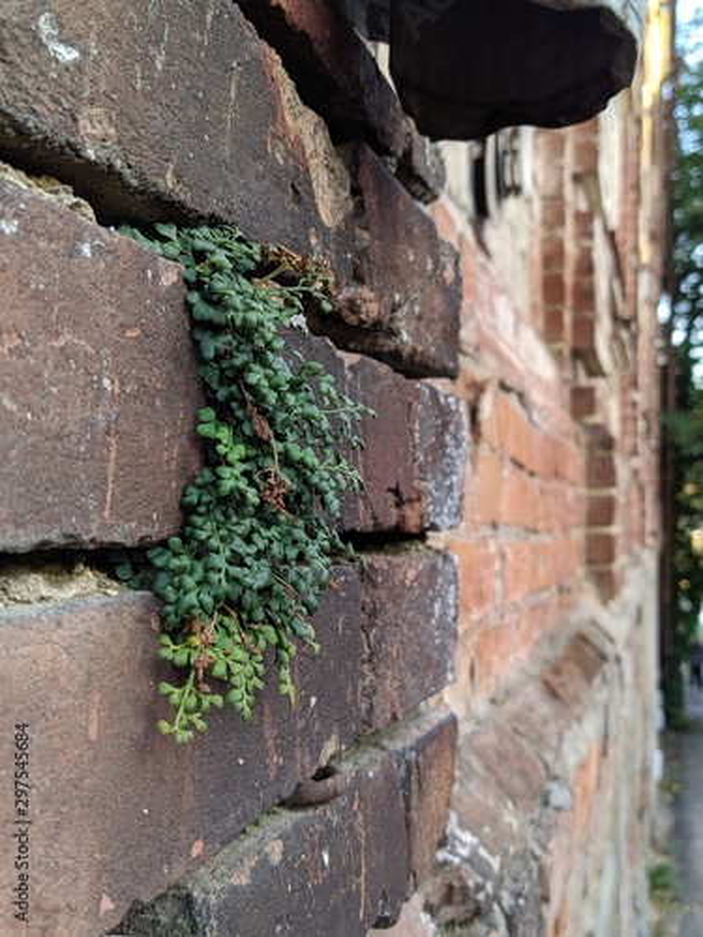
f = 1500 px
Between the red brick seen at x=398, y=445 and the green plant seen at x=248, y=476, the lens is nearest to the green plant.
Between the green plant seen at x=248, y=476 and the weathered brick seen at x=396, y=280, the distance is 16 centimeters.
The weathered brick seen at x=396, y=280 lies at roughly 60 centimeters from the camera.
